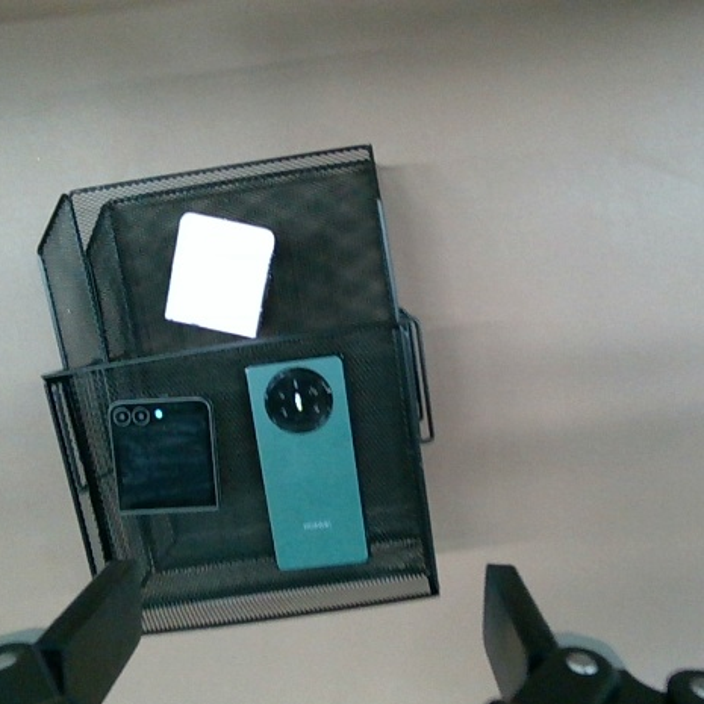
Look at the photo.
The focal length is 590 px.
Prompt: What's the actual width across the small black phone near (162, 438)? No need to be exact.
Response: 7 cm, roughly.

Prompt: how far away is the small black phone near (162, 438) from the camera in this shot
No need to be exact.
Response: 41 cm, roughly.

